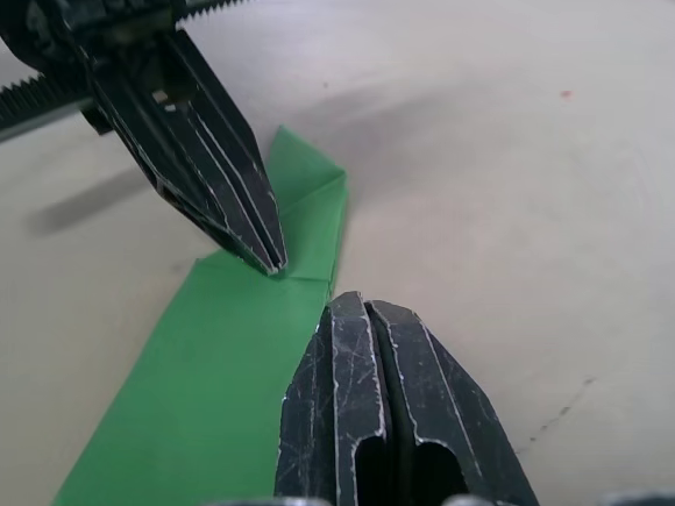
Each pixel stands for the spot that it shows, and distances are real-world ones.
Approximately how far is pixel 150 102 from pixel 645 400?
0.144m

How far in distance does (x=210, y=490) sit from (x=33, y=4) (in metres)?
0.123

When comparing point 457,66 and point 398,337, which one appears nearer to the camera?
point 398,337

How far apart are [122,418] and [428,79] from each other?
0.528 feet

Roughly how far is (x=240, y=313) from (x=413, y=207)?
2.48 inches

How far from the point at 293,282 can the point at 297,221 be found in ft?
0.073

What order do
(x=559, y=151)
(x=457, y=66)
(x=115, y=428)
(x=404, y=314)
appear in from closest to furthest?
(x=404, y=314), (x=115, y=428), (x=559, y=151), (x=457, y=66)

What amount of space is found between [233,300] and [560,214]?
10.4 cm

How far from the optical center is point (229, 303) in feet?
0.421

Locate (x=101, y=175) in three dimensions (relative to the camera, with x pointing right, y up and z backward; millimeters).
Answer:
(-84, 28, -161)

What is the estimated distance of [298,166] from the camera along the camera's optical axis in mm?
156

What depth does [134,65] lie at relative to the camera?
119 mm

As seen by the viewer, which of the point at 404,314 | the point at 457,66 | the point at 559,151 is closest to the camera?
the point at 404,314

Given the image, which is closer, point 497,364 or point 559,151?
point 497,364

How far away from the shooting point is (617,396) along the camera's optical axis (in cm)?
10.9

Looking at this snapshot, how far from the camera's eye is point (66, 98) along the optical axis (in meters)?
0.125

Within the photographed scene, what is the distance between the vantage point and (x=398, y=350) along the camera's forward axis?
72 mm

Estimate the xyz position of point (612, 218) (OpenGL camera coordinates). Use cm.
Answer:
(8.6, 1.1, -14.1)

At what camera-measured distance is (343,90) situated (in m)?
0.181

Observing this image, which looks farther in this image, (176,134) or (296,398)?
(176,134)

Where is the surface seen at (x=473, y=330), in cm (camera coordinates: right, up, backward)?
(3.6, -2.1, -12.0)

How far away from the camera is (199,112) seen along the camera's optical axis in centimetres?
12.4

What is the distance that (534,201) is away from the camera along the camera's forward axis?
0.145 metres
